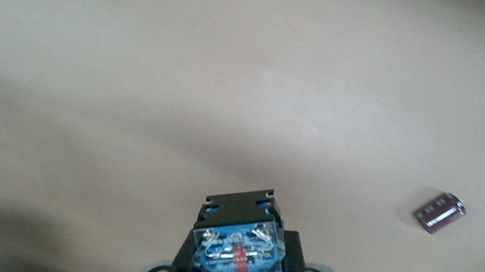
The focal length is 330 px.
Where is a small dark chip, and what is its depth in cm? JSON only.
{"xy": [444, 209], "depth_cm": 39.8}
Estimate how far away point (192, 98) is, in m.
0.442
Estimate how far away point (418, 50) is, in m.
0.419
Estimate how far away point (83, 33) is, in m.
0.453
